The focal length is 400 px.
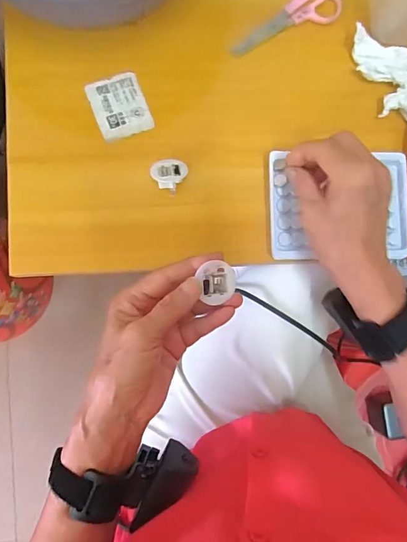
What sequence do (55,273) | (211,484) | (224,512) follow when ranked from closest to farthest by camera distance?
(224,512), (211,484), (55,273)

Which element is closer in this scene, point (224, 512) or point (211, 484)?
point (224, 512)

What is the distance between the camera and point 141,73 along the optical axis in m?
0.425

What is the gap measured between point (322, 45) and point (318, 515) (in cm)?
42.0

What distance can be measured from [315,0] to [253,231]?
237mm

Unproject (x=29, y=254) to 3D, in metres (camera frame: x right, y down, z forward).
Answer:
(-0.155, -0.014, 0.369)

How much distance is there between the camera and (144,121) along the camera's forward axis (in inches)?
15.34

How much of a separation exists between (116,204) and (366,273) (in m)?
0.239

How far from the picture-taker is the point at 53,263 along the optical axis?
0.379 m

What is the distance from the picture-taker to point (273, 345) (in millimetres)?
400

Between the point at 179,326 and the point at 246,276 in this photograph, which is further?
the point at 246,276

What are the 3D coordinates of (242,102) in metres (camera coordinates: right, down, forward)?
(0.042, -0.177, 0.435)

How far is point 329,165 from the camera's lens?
0.971ft

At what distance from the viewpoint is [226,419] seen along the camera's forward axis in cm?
40.3

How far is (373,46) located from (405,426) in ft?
1.149

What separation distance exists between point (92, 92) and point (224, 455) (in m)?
0.351

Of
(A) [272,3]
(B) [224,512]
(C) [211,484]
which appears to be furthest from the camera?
(A) [272,3]

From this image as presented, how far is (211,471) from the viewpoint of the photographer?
32.9 centimetres

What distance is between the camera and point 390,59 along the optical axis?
398 mm

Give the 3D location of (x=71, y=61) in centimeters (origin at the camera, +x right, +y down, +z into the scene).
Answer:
(-12.7, -20.0, 40.4)

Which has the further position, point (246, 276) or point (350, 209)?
point (246, 276)

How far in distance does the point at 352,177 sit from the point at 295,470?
220 millimetres

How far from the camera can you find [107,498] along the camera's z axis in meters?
0.272
